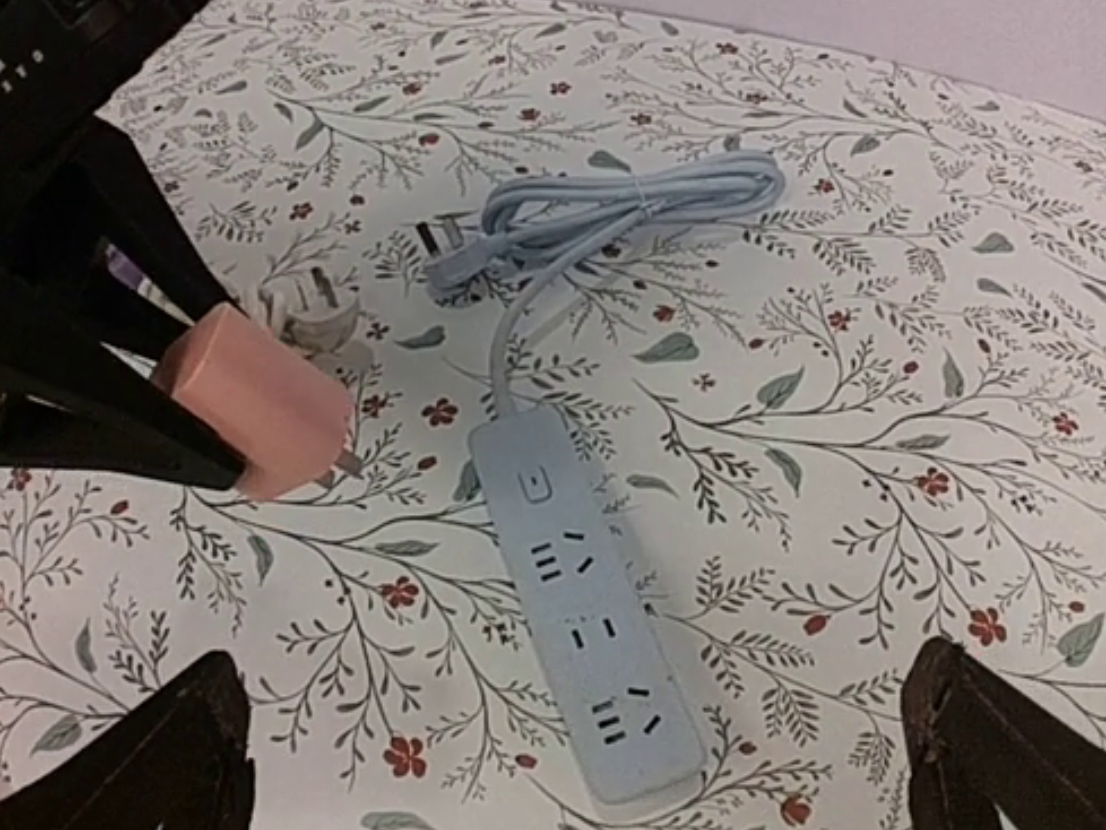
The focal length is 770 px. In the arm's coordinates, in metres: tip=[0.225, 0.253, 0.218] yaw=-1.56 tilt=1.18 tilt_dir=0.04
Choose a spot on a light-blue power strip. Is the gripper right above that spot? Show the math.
Light-blue power strip: pixel (582, 636)
Going straight down, the gripper lands at: (616, 818)
Error right in the image ~ -0.009 m
Error up in the image ~ 0.068 m
Image right, in the arm's axes = (cos(yaw), sin(yaw)) = (cos(-1.56), sin(-1.56)) = (0.011, -1.000)
Image up, in the arm's axes = (-sin(yaw), cos(yaw)) = (1.000, 0.011)
Move = error right * image right + error up * image up = -0.009 * (0.011, -1.000) + 0.068 * (1.000, 0.011) = (0.068, 0.010) m
Goal = tip + move = (0.225, 0.253) + (0.068, 0.010) = (0.293, 0.263) m
Length of the move = sqrt(0.068**2 + 0.010**2) = 0.069 m
Lined up (within 0.02 m)? 0.069 >= 0.02, so no
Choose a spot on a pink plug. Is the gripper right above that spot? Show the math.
Pink plug: pixel (252, 396)
Going straight down, the gripper lands at: (616, 818)
Error right in the image ~ -0.074 m
Error up in the image ~ 0.072 m
Image right, in the arm's axes = (cos(yaw), sin(yaw)) = (cos(-1.56), sin(-1.56)) = (0.011, -1.000)
Image up, in the arm's axes = (-sin(yaw), cos(yaw)) = (1.000, 0.011)
Move = error right * image right + error up * image up = -0.074 * (0.011, -1.000) + 0.072 * (1.000, 0.011) = (0.071, 0.075) m
Goal = tip + move = (0.225, 0.253) + (0.071, 0.075) = (0.296, 0.328) m
Length of the move = sqrt(0.071**2 + 0.075**2) = 0.103 m
Lined up (within 0.02 m)? 0.103 >= 0.02, so no
